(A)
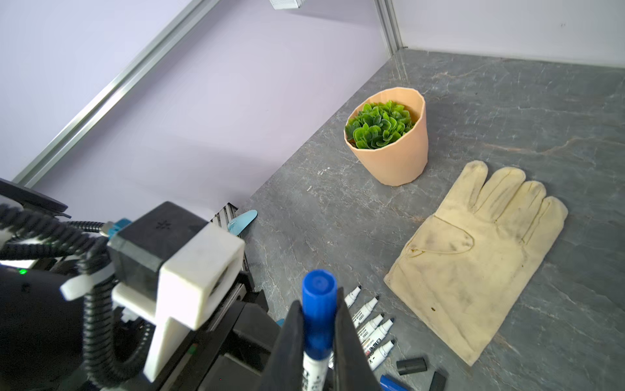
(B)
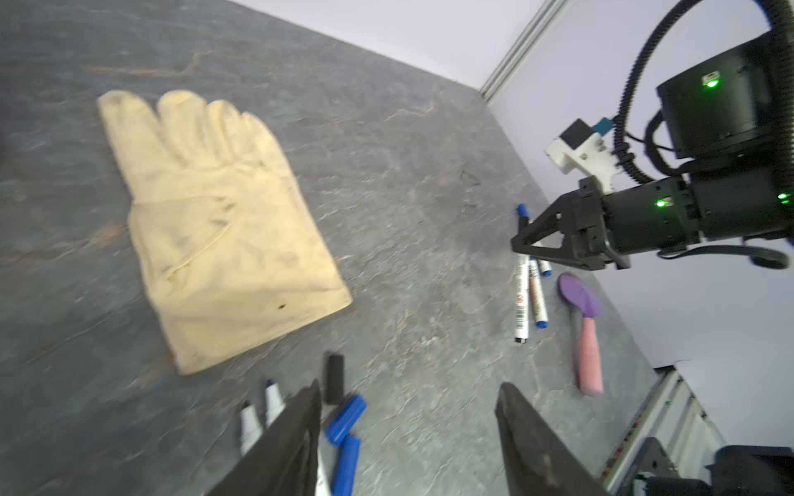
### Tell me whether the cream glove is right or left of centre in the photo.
left

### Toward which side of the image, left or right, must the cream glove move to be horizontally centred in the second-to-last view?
left

